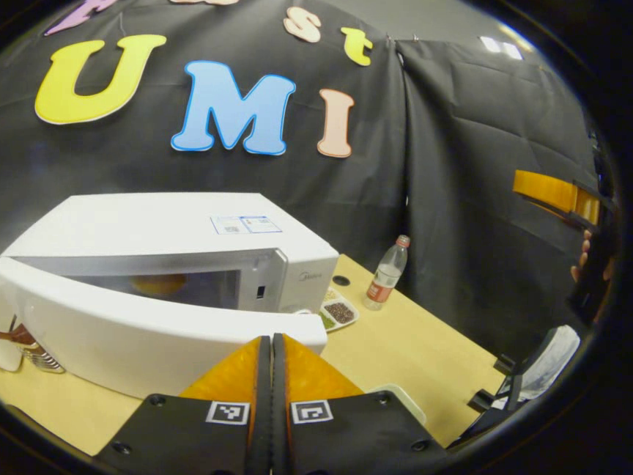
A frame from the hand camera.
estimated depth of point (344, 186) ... 90.6 centimetres
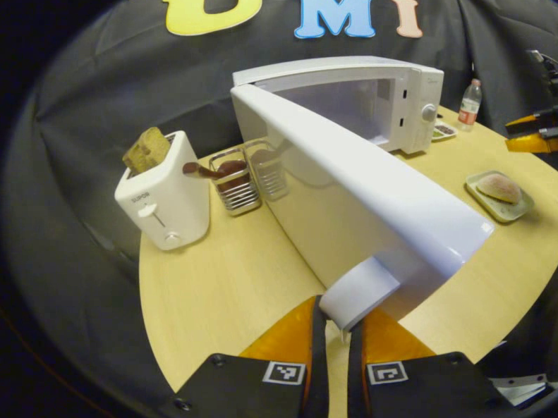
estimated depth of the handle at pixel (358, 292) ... 9.9 centimetres
